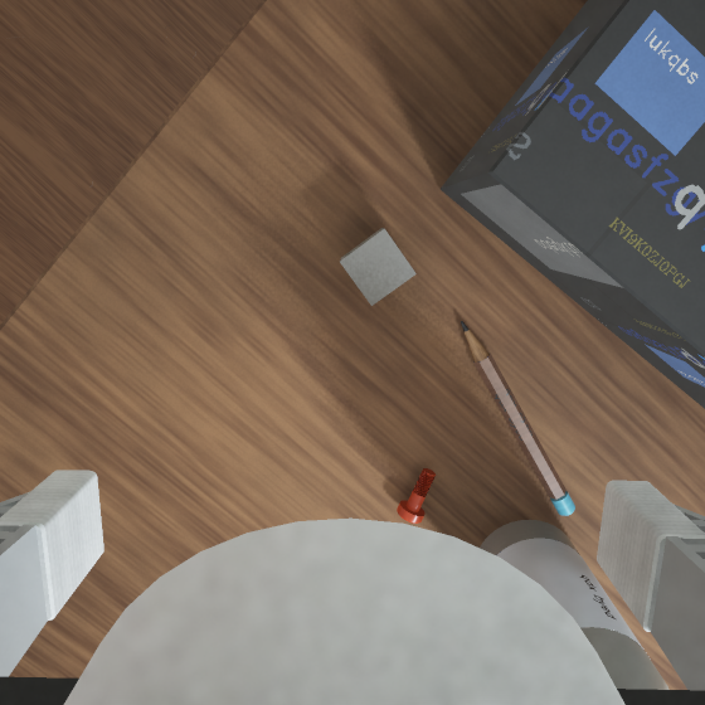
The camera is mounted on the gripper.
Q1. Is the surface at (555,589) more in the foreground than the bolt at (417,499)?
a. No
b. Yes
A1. b

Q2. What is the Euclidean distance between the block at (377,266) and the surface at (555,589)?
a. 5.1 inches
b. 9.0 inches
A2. a

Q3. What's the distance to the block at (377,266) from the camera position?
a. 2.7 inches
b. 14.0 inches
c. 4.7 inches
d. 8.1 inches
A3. d

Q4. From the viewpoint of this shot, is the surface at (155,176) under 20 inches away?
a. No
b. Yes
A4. b

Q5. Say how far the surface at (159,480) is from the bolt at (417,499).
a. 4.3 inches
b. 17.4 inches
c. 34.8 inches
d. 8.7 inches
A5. a

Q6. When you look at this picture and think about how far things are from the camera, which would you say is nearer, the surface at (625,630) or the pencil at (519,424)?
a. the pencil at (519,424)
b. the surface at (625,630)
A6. b

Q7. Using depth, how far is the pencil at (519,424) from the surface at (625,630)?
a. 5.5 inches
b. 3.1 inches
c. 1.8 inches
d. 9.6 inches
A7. b

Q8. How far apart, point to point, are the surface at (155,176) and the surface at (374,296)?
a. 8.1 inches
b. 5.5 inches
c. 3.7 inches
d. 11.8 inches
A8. c

